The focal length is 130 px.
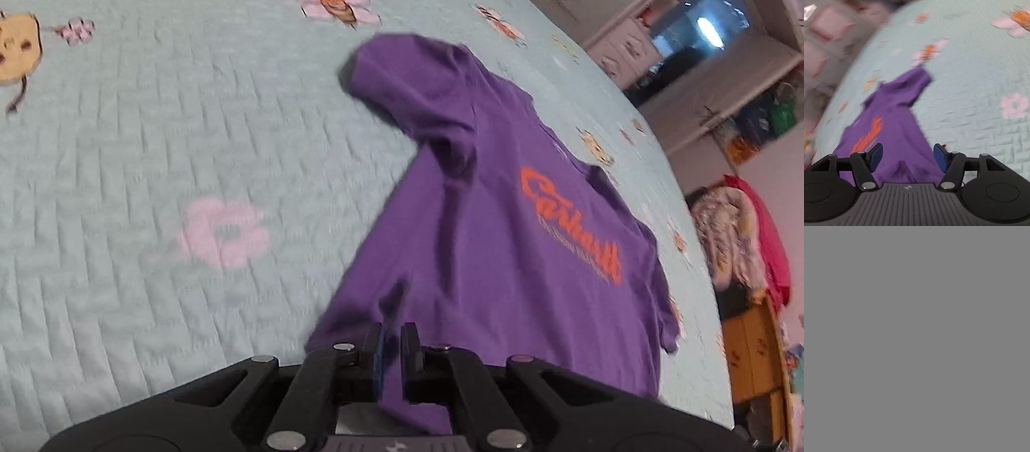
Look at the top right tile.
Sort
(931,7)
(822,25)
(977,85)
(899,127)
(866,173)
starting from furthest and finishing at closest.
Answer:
(822,25) → (931,7) → (899,127) → (977,85) → (866,173)

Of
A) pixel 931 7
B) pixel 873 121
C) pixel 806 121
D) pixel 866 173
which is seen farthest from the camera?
pixel 806 121

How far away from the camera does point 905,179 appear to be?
0.24 meters

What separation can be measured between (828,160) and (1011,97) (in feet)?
0.82

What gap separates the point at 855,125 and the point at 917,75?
13.26 inches

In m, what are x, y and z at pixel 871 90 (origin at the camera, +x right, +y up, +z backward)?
(-0.190, 0.096, -0.539)

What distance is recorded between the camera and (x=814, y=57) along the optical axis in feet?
5.05

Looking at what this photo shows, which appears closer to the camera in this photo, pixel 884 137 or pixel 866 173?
pixel 866 173

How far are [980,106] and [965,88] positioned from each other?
5.2 cm

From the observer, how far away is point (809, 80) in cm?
166.1

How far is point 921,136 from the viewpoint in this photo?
0.883ft

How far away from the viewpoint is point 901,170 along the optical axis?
256 millimetres

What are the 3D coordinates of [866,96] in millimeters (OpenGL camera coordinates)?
(-221, 71, -553)

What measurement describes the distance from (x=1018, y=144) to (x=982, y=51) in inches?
8.38

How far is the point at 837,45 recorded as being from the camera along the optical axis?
1.65 metres

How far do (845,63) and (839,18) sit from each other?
0.80 metres

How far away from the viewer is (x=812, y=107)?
1.89 metres

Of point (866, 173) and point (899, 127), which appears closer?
point (866, 173)

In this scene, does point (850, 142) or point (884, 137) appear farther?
point (850, 142)

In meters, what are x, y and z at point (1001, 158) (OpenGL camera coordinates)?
(0.124, -0.065, -0.156)

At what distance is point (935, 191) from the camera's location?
53 millimetres

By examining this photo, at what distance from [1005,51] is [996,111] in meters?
0.14

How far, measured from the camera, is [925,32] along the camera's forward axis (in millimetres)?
458
